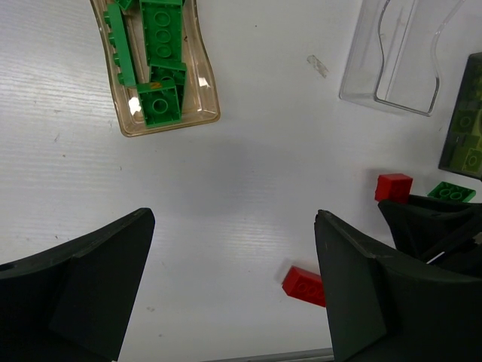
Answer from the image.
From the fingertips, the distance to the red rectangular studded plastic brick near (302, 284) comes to 0.263 m.
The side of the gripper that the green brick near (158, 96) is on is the left.
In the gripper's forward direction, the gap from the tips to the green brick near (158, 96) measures 0.133 m.
